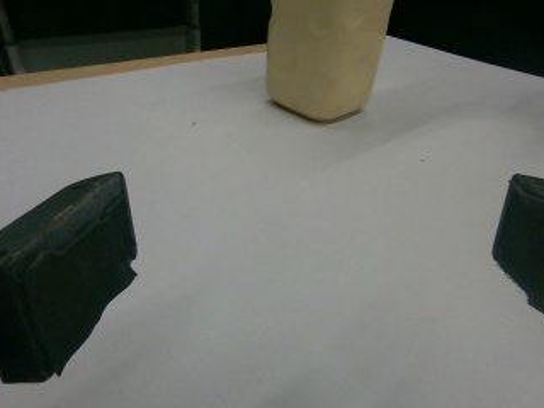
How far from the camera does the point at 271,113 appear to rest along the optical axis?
1.122 ft

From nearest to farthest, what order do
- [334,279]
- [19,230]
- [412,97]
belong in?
1. [19,230]
2. [334,279]
3. [412,97]

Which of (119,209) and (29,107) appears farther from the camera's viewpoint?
(29,107)

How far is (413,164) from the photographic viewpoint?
0.285 metres

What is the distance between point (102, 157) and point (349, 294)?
0.611 feet

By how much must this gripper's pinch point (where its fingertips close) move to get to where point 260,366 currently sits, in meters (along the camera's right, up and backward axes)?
(-0.019, -0.060, -0.029)

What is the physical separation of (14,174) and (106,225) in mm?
194

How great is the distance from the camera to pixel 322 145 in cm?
29.7

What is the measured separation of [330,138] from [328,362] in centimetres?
20.4

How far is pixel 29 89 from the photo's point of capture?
1.101ft

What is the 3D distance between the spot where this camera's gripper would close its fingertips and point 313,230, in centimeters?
9.9

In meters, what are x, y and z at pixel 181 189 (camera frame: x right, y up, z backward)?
(-0.056, 0.009, -0.231)

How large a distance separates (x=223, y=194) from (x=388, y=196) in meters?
0.109

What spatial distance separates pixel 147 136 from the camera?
0.283 m

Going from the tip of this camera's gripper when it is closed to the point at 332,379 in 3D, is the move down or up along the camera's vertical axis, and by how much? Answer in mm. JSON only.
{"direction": "down", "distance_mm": 64}

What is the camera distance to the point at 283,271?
0.596ft

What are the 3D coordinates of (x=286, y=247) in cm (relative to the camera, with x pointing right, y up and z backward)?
(0.8, -2.3, -19.5)

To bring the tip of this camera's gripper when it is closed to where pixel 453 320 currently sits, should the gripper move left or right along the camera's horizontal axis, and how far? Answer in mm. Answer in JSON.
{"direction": "right", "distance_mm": 68}

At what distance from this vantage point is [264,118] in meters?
0.331

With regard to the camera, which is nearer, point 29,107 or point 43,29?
point 29,107

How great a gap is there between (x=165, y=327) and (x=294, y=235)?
83 millimetres

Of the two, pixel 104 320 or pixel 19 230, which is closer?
pixel 19 230

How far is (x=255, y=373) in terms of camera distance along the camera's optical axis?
13.7 centimetres

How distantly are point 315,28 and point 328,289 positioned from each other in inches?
8.08

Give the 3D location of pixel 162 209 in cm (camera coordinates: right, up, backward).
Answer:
(-6.2, -0.3, -21.3)

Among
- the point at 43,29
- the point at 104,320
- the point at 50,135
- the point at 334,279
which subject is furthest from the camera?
the point at 43,29

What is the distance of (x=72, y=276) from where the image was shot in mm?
67
